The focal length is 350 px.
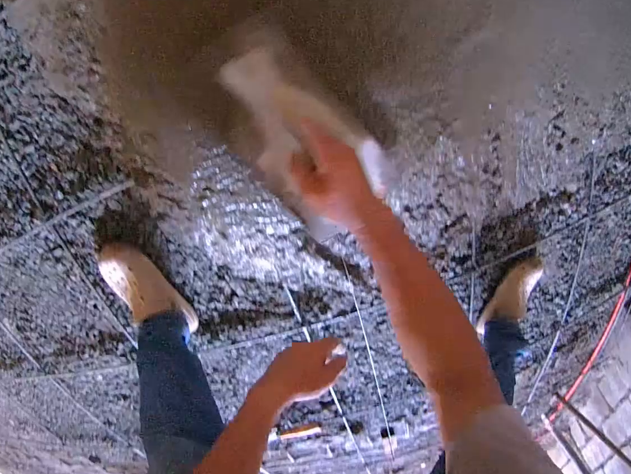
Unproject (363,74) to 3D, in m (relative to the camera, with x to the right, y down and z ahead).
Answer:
(0.069, -0.213, 0.419)

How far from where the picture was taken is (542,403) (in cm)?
142.8

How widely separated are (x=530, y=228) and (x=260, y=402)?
2.386 ft

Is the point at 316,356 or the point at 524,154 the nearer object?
the point at 316,356

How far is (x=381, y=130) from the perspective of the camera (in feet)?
1.522

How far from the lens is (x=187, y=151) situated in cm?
44.4

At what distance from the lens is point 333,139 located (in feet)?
1.253

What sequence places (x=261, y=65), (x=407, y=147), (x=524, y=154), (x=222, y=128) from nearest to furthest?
(x=261, y=65) → (x=222, y=128) → (x=407, y=147) → (x=524, y=154)

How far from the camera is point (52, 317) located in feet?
2.259

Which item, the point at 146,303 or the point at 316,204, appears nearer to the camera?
the point at 316,204

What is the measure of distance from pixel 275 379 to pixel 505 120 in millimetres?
532

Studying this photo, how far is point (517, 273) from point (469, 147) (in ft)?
1.353

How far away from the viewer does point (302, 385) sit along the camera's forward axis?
403mm

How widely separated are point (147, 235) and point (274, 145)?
1.183ft

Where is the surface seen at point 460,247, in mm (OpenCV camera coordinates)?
(316, 24, 704)

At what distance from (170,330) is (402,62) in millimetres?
622

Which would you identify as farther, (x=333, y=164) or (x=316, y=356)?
(x=316, y=356)

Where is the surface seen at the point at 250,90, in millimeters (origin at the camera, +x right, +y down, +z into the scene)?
(-71, -169, 369)

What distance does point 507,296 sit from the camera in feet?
2.517

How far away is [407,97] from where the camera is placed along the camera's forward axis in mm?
448

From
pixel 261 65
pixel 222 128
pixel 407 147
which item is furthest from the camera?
pixel 407 147

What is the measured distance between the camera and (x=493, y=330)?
2.665ft

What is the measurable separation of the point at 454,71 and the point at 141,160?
0.487 metres
